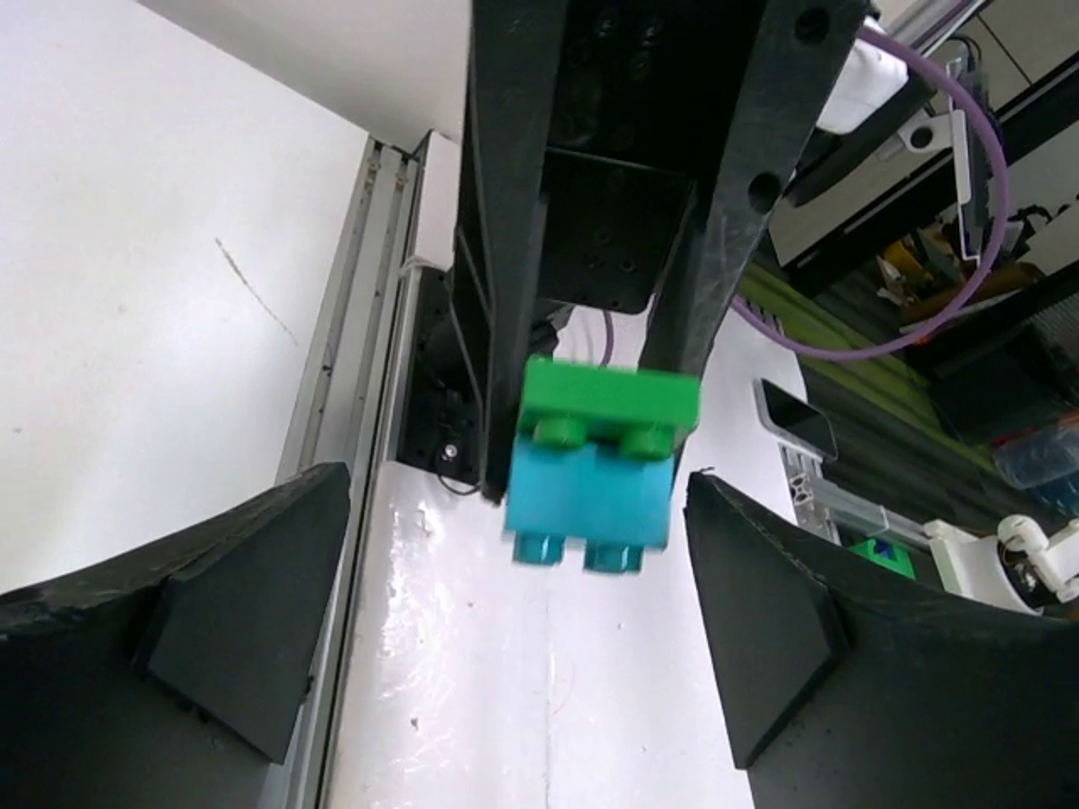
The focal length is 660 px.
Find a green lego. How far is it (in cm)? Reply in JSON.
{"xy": [643, 412], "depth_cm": 11.7}
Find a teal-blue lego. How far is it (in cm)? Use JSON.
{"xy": [590, 496], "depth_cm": 12.6}
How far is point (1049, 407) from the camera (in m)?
3.654
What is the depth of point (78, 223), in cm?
42.5
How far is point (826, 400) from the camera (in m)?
3.132
